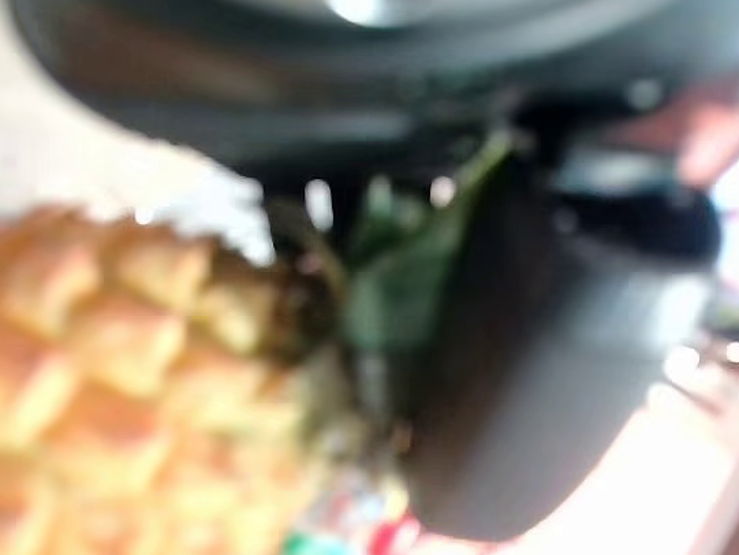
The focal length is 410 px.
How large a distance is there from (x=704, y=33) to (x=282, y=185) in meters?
0.064

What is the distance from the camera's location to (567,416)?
1.98 inches

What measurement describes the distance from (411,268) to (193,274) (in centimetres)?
3.7

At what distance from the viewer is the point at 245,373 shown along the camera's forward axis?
0.072 m

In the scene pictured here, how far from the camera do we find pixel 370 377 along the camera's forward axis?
0.076 m

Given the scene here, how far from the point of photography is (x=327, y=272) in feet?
0.271

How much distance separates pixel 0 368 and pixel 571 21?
77mm

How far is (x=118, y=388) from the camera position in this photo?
62 mm

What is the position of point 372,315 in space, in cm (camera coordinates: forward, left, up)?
(7.3, -0.1, -0.7)

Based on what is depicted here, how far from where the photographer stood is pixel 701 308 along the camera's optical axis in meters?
0.039

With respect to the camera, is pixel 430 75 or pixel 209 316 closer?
pixel 430 75

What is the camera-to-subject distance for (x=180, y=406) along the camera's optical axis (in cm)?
6.6

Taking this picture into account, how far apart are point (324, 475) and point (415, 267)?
0.044m

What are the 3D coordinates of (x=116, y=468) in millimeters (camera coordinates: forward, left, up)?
(60, 37, -28)

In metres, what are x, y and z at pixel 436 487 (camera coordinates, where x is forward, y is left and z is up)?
(0.068, -0.011, -0.036)

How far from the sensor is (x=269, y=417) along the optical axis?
74 mm

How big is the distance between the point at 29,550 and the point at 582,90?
9.2 centimetres

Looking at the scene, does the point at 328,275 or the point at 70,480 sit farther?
the point at 328,275

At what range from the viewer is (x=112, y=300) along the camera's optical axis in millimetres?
63
